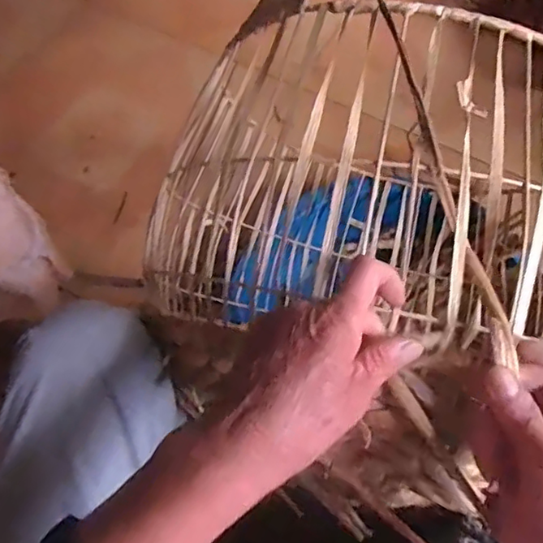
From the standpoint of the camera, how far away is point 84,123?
128.1 cm

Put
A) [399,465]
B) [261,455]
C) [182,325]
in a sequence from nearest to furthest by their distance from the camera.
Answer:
[261,455] → [399,465] → [182,325]

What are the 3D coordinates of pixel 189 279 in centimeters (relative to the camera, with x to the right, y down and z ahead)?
(-7.5, 0.6, 53.7)

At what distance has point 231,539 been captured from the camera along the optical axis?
717 mm

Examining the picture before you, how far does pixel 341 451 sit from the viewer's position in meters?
0.424

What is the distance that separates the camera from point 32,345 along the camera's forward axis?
464 mm

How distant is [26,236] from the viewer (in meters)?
0.665

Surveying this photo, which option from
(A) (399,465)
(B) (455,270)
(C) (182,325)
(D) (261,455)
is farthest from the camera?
(C) (182,325)

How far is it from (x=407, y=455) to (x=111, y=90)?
111.7 cm

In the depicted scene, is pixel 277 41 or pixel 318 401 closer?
pixel 318 401

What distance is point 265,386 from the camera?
0.329 m

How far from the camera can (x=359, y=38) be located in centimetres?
44.0

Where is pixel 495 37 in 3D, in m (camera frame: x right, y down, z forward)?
(0.177, -0.185, 0.425)

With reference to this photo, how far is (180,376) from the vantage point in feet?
1.552

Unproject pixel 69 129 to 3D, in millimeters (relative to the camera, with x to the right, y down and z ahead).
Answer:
(-450, -320, 1277)

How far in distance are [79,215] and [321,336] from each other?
2.902 ft

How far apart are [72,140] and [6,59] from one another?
0.221 meters

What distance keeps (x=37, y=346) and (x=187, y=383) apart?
12.0 centimetres

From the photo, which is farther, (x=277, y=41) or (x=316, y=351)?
(x=277, y=41)

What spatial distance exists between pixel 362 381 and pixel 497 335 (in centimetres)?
9.3

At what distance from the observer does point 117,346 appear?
1.549 feet

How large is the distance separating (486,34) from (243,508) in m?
0.377

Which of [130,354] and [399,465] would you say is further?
[130,354]
